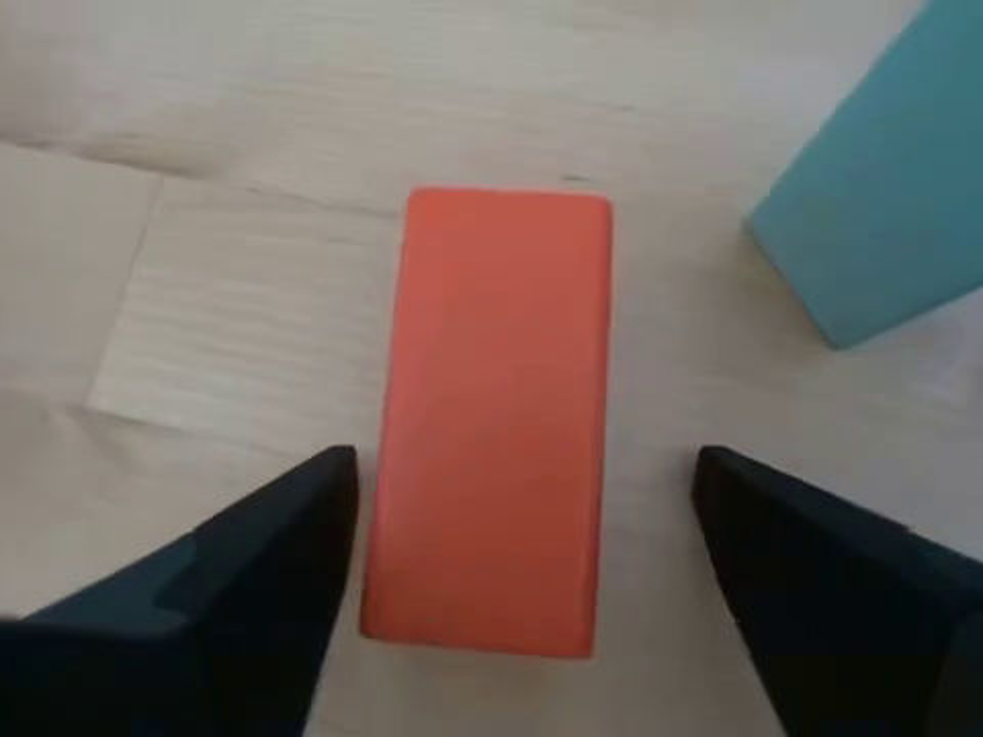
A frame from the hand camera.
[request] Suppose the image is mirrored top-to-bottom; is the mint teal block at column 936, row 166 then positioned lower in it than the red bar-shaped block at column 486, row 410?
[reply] yes
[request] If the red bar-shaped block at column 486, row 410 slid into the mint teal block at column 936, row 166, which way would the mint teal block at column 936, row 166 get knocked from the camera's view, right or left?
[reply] right
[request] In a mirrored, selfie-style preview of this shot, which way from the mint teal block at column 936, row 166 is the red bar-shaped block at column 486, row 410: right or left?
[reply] right
